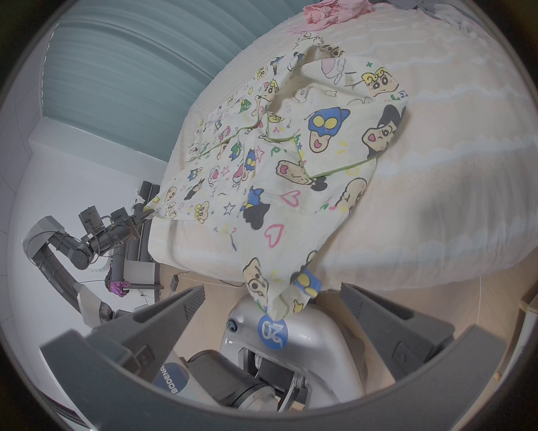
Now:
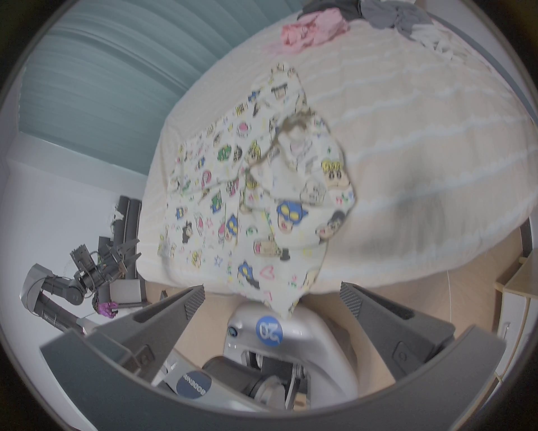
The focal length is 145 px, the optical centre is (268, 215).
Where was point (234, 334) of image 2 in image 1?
[234, 328]
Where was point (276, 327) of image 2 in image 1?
[281, 329]
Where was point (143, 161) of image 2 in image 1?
[166, 149]
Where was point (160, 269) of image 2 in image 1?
[164, 246]
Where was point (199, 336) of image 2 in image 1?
[203, 323]
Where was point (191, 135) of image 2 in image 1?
[210, 110]
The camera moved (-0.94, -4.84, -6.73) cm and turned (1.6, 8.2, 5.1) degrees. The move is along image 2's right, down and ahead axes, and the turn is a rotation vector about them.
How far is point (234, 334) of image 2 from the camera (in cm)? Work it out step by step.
In image 1: (234, 328)
Lens distortion: too large to triangulate
Estimated depth ≈ 41.3 cm
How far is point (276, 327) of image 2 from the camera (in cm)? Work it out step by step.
In image 1: (281, 329)
Lens distortion: too large to triangulate
Estimated depth ≈ 36.2 cm
